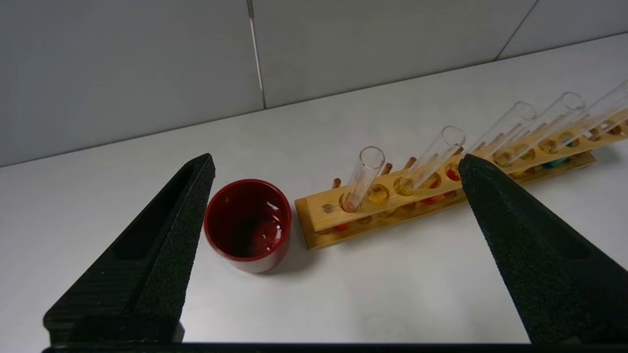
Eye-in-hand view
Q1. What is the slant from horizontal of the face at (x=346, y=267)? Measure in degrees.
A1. 0 deg

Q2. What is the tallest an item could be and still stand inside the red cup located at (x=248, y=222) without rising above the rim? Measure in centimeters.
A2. 7.9cm

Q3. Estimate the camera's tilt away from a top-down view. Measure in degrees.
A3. 26 deg

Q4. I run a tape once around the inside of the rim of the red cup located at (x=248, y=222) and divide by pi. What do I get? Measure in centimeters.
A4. 7.3cm

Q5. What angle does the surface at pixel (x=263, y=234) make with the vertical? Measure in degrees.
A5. 77 deg

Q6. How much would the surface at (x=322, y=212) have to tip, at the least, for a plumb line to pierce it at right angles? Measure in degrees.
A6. 4 deg

